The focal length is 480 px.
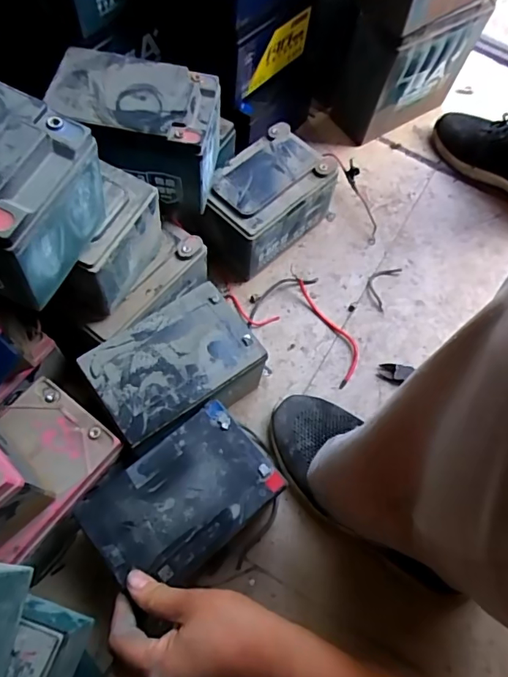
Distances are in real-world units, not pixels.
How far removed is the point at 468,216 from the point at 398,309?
0.643 ft

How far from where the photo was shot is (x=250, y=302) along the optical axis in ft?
1.920

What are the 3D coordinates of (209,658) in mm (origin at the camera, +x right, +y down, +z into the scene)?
(-28, 198, 300)

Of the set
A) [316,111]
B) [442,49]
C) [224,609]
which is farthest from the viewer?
[316,111]

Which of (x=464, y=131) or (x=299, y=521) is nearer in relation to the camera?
(x=299, y=521)

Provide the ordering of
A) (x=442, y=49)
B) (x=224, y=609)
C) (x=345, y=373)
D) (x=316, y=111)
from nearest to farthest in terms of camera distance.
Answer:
(x=224, y=609)
(x=345, y=373)
(x=442, y=49)
(x=316, y=111)

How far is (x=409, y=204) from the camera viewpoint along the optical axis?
26.68 inches

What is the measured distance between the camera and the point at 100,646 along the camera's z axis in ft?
1.424

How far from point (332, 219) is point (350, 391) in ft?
0.788

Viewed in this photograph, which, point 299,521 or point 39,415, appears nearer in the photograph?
point 39,415

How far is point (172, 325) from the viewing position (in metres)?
0.458

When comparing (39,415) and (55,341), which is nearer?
(39,415)

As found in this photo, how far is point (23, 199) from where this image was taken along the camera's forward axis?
28.3 cm

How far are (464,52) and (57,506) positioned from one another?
76.6 centimetres

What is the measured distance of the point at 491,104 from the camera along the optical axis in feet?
2.645

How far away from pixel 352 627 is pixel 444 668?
0.091 meters

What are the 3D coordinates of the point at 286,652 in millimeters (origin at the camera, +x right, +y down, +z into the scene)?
(20, 191, 295)

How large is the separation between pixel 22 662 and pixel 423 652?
1.185 feet

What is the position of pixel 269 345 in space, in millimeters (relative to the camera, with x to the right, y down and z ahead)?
(18, 8, 564)

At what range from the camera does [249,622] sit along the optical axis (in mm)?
313

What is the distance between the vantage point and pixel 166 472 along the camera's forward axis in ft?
1.324

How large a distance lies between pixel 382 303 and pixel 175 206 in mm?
274

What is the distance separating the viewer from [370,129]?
2.283ft
